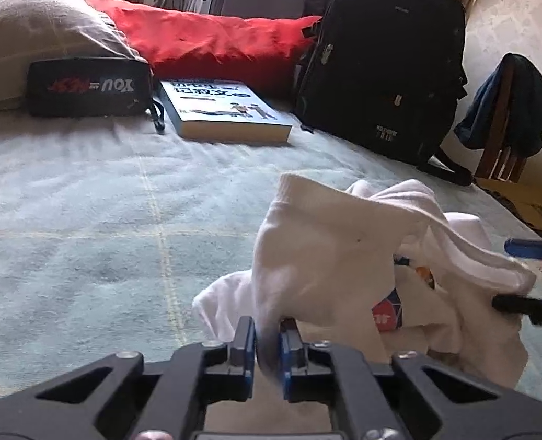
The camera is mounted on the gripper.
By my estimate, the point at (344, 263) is 154 millimeters from the camera.
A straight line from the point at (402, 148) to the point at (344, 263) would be 668 millimeters long.
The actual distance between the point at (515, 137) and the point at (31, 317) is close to 1505 millimeters.
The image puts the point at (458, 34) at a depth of 688 millimeters.
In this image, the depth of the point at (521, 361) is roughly 212 millimeters.
